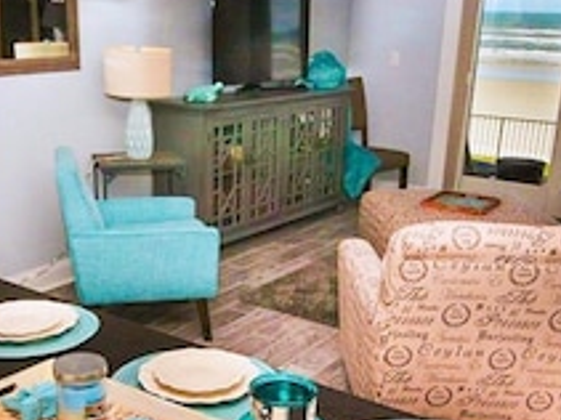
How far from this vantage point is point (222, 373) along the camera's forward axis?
148 cm

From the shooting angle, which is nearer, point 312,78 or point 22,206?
point 22,206

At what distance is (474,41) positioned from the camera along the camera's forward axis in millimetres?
6003

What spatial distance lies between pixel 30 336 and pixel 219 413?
0.53m

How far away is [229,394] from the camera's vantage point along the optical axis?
4.62ft

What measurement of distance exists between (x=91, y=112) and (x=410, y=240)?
2593 mm

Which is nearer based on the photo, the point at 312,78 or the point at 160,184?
the point at 160,184

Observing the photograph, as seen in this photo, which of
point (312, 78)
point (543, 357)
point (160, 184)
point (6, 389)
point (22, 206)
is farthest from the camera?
point (312, 78)

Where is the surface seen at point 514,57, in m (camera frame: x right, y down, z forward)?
(1.73, -1.11, 6.00)

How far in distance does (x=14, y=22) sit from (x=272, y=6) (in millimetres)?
1958

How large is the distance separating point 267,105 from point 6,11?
171 cm

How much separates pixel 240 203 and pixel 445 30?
230cm

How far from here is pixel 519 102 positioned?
6047mm

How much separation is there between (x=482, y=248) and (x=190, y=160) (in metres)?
2.56

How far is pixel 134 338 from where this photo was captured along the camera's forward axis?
5.55 ft

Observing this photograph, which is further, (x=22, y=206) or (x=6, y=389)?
(x=22, y=206)

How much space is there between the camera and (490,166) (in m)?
6.25

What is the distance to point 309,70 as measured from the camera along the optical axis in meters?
5.75

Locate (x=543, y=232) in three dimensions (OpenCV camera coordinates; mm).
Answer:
(731, 72, 2204)

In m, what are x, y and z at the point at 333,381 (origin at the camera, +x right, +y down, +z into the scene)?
(0.21, 0.72, 3.13)

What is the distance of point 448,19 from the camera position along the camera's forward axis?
6002 millimetres

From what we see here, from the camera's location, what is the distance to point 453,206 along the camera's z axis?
166 inches

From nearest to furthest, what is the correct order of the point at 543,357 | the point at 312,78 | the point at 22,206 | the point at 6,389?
1. the point at 6,389
2. the point at 543,357
3. the point at 22,206
4. the point at 312,78
